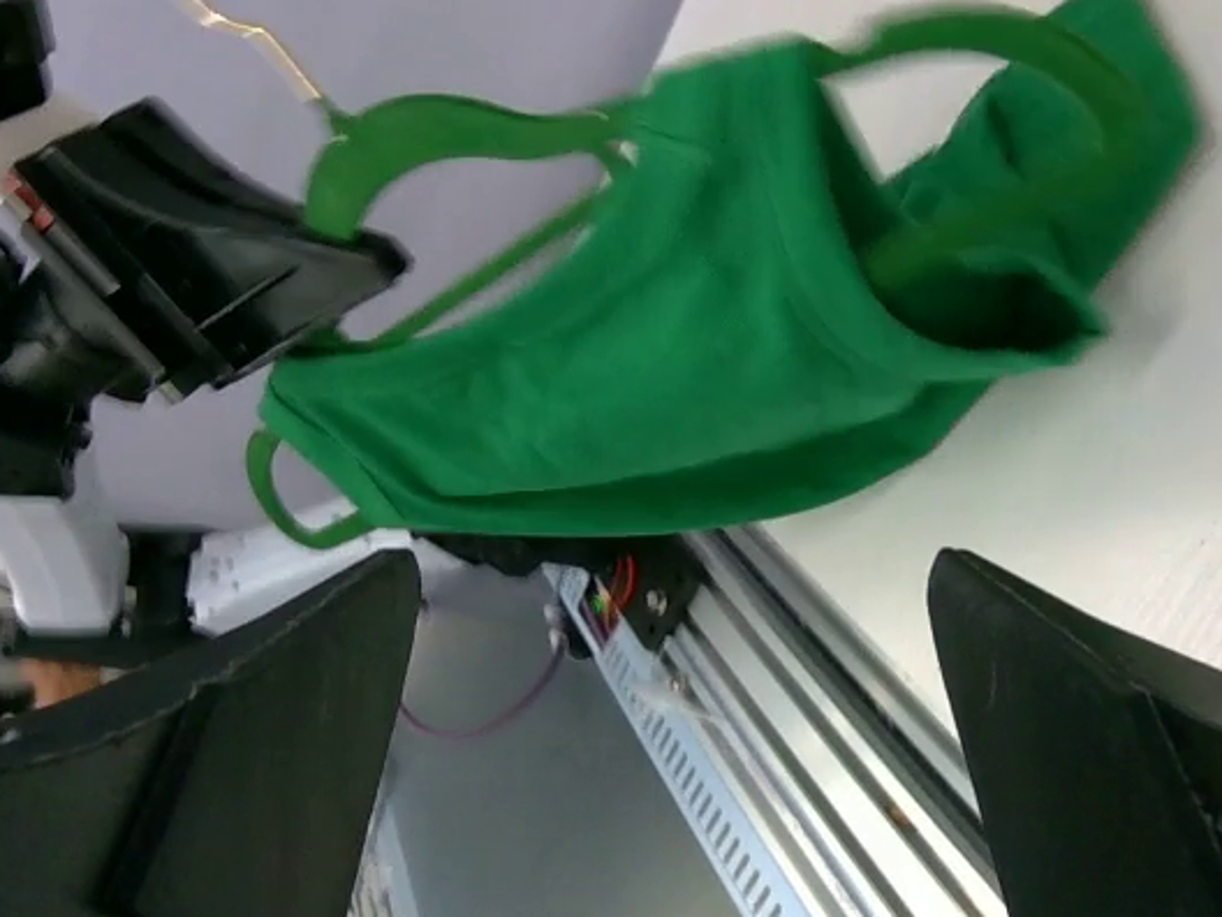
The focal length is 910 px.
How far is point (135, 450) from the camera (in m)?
0.80
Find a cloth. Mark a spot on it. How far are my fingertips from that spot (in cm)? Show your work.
Where the fingertips would meet: at (672, 568), depth ≈ 14.9 cm
Cloth: at (769, 325), depth ≈ 29.2 cm
Forward = object depth - fingertip depth = 29.2 - 14.9 = 14.3 cm
Right of the fingertips ≈ 3.0 cm
Down from the fingertips ≈ -6.0 cm
Straight-line distance = √(forward² + right² + down²) = √(14.3² + 3.0² + (-6.0)²) = 15.8 cm
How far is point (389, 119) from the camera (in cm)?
27.7
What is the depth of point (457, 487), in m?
0.37
